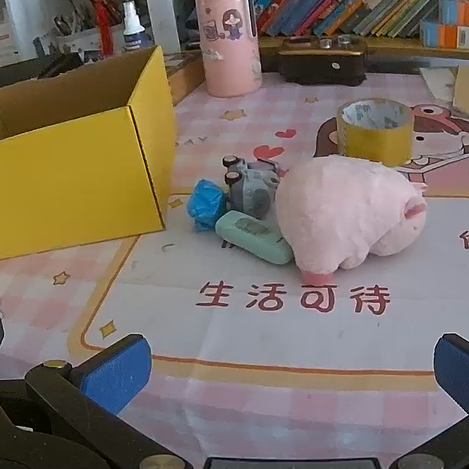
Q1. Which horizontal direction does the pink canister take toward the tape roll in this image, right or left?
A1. Right

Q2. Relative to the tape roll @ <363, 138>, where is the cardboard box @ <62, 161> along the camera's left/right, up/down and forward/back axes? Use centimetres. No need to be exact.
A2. 25 centimetres to the left; 4 centimetres down; 10 centimetres back

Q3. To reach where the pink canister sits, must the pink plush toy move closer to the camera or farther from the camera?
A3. Farther

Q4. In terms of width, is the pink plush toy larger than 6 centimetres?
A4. Yes

